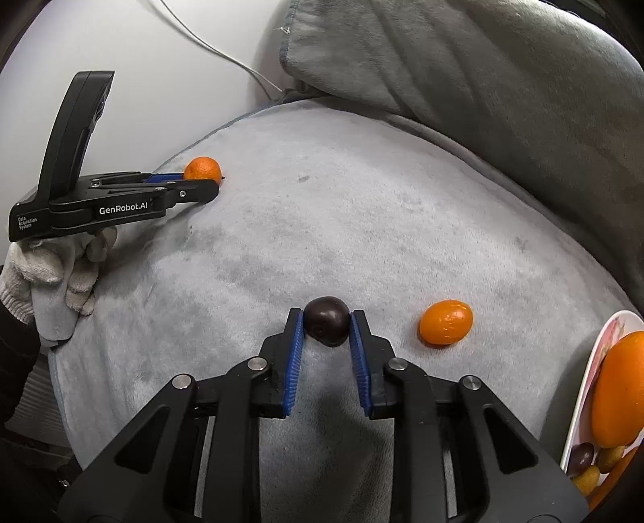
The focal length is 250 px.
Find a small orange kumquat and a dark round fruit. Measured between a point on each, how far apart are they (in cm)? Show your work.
Small orange kumquat: at (446, 323), depth ≈ 10.6 cm
Dark round fruit: at (326, 325), depth ≈ 11.5 cm
Offset across the image ≈ 5.8 cm
Depth offset = 11.5 - 10.6 = 0.9 cm
Total distance = √(offset across the image² + depth offset²) = √(5.8² + 0.9²) = 5.9 cm
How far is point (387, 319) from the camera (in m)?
0.128
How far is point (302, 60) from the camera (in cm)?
23.4
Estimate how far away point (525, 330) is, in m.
0.110
